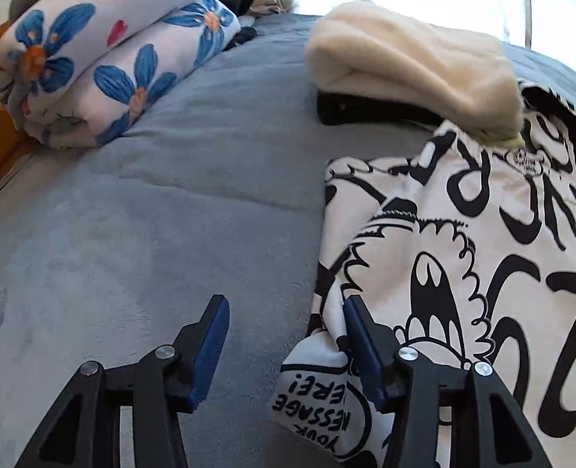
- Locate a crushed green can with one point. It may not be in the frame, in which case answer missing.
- missing
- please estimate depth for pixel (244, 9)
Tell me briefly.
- About 29.6 inches from the camera.
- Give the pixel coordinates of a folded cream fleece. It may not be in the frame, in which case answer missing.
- (409, 65)
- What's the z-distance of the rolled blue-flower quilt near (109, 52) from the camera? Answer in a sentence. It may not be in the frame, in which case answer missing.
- The rolled blue-flower quilt near (109, 52) sits about 14.3 inches away.
